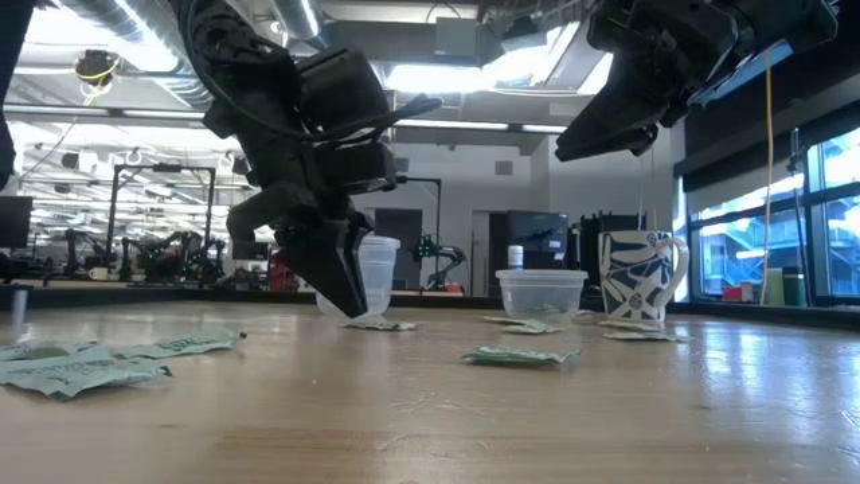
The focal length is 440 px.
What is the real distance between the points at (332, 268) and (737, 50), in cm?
34.4
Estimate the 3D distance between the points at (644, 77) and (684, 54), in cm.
4.5
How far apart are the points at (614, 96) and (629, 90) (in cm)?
1.1
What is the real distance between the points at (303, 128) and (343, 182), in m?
0.072
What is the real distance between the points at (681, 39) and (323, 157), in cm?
26.2
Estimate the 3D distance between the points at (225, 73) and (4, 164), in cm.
23.0
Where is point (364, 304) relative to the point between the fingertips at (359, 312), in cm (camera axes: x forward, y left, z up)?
0.6, -0.4, 0.6
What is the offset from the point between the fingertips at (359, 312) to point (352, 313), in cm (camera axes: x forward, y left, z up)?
-1.0, 0.4, 0.1
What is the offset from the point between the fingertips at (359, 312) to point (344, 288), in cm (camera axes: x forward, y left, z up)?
-1.4, 1.0, 2.2
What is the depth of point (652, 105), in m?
0.317
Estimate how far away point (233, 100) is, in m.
0.368
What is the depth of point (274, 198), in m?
0.285
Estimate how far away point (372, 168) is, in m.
0.349
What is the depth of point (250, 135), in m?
0.362
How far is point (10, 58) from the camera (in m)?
0.400
